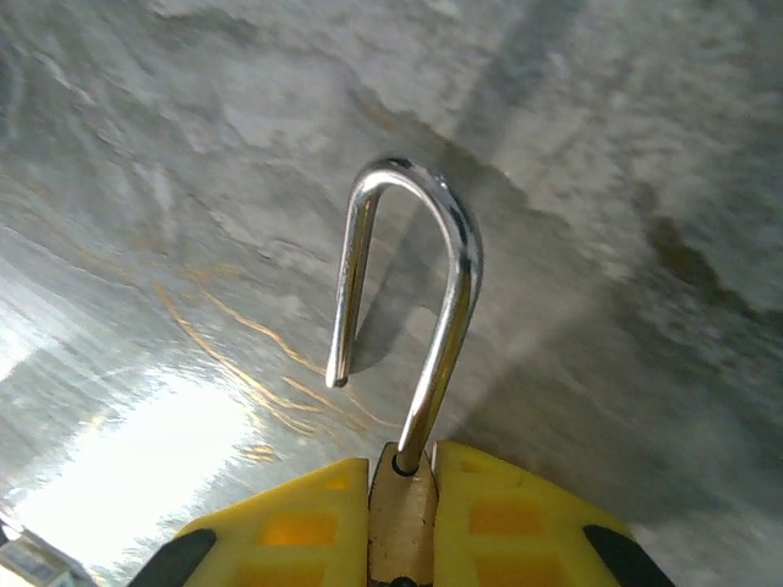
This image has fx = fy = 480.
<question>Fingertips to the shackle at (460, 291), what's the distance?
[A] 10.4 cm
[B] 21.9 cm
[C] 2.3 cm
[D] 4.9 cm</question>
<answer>D</answer>
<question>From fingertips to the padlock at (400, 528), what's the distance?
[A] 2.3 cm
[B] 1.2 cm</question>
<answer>A</answer>
